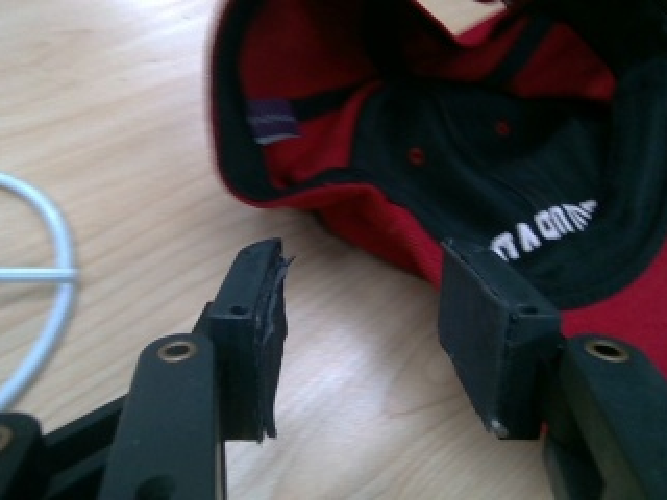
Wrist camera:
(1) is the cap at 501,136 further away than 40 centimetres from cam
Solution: No
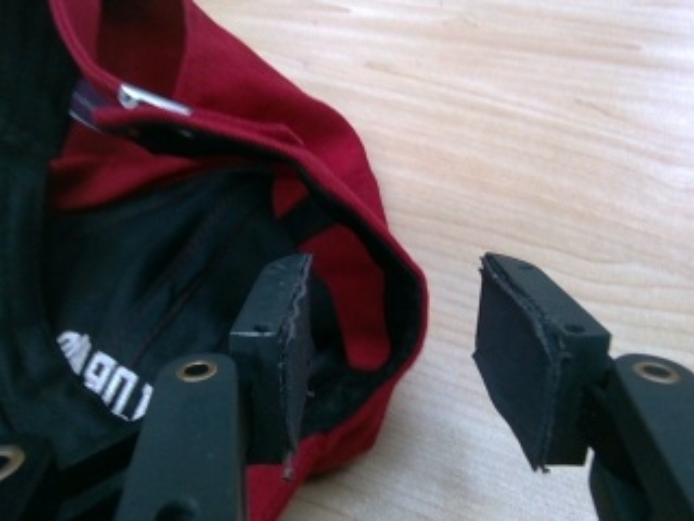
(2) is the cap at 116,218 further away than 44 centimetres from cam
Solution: No
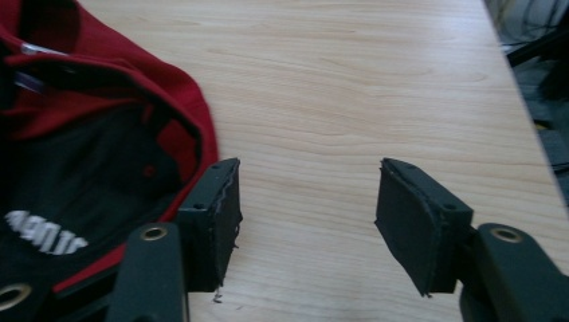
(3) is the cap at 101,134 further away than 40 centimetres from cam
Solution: No
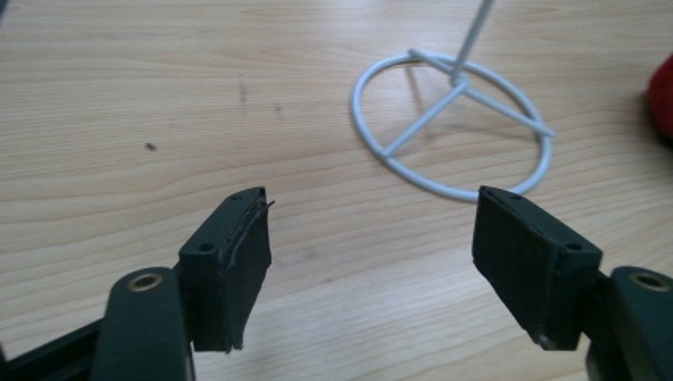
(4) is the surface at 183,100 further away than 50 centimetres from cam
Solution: No
